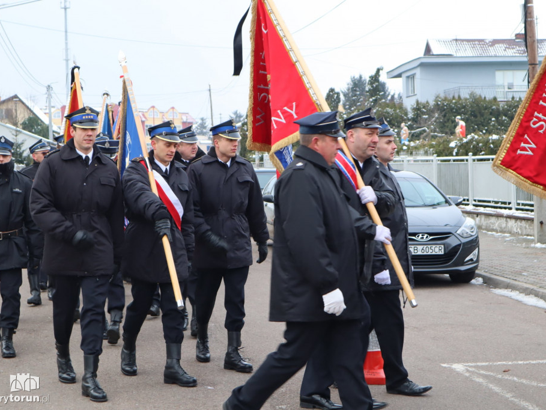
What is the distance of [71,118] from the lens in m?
5.54

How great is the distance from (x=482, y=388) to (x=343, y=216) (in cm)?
213

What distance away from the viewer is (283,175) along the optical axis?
4.20 metres

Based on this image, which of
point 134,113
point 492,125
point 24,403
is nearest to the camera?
point 24,403

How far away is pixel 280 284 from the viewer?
4154mm

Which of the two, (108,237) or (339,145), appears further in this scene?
(108,237)

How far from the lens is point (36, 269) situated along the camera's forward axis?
375 inches

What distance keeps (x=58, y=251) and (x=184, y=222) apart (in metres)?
1.11

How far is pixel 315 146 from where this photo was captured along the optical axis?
14.0 ft

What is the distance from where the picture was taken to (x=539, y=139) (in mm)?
6108

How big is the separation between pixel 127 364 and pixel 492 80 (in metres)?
47.3

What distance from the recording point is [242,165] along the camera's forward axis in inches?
251

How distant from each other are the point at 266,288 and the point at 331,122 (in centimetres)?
662

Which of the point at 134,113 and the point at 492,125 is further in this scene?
the point at 492,125

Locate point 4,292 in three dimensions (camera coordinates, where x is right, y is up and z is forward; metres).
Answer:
(-2.55, -0.83, 6.75)

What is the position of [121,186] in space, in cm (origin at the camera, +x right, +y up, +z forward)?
(-121, 15, 566)

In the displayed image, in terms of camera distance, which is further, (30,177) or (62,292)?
(30,177)

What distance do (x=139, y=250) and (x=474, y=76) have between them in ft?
155

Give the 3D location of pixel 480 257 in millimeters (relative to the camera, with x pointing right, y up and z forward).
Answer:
(3688, -933, 12757)

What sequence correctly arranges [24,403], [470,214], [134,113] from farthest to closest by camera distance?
[470,214] → [134,113] → [24,403]

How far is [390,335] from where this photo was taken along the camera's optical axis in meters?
5.19

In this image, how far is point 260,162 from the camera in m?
51.7

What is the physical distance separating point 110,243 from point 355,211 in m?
2.11
